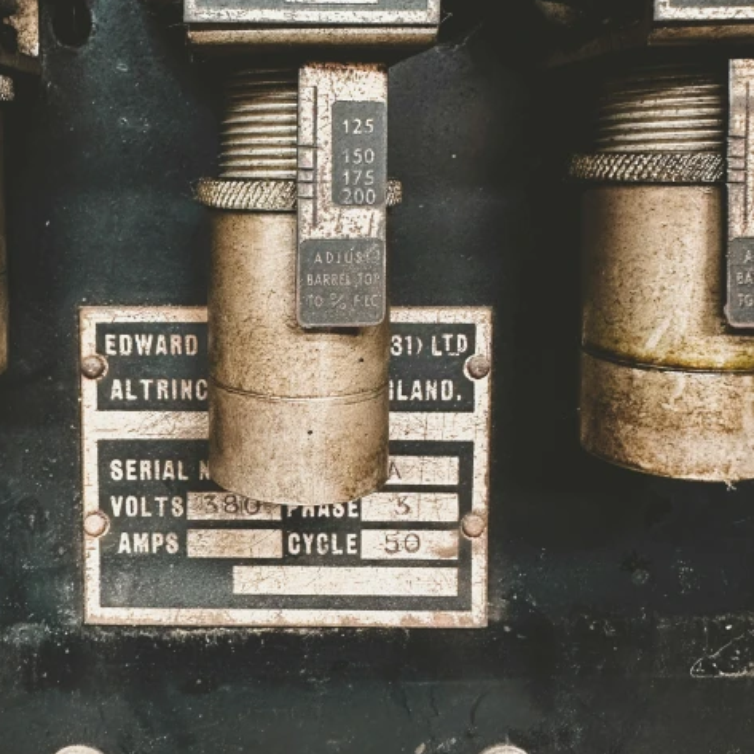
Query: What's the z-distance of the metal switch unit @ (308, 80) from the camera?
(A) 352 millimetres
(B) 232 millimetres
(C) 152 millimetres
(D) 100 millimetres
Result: B
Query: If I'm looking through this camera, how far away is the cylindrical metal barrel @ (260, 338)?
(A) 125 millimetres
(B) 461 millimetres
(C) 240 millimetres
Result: C
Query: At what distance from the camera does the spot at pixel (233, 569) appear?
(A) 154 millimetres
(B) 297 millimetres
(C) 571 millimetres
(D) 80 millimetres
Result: B
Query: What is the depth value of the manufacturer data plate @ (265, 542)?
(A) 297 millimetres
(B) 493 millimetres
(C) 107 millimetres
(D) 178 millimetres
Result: A
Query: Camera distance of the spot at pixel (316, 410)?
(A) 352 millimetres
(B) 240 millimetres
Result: B
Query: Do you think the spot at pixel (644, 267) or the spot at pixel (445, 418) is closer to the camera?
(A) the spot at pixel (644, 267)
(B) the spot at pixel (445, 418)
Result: A
